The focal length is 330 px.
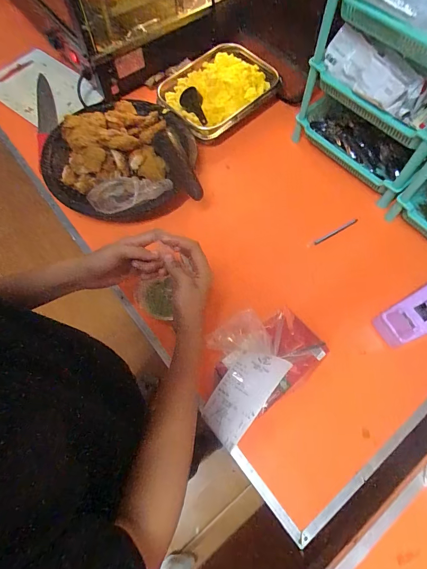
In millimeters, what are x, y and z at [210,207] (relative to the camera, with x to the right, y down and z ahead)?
(-7, -184, 783)

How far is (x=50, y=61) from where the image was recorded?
38.89 inches

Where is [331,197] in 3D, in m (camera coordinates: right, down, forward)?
(0.300, -0.222, 0.833)

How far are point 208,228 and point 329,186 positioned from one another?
32.7 cm

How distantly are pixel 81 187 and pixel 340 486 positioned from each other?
748 millimetres

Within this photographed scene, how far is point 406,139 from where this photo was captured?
631 mm

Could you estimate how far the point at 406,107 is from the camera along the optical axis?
2.046 ft

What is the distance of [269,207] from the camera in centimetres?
86.2

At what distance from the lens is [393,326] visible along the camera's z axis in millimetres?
602

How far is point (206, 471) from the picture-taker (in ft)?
4.093

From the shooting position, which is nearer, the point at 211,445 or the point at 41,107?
the point at 41,107

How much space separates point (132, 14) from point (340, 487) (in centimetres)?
113.6

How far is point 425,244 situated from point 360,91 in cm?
35.0

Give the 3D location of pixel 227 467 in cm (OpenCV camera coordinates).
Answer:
(5.3, 69.4, 124.1)

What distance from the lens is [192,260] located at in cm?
46.8

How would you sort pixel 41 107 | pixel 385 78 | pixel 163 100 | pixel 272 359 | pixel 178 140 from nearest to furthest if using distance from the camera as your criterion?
pixel 272 359, pixel 385 78, pixel 178 140, pixel 163 100, pixel 41 107

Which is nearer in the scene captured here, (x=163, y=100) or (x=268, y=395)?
(x=268, y=395)

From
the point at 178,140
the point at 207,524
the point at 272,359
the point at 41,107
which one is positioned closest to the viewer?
the point at 272,359

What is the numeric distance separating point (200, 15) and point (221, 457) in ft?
4.741

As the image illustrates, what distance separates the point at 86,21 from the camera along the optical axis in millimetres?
747

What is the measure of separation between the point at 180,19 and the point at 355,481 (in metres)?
1.129

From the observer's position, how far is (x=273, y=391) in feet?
1.786

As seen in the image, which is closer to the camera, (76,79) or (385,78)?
(385,78)
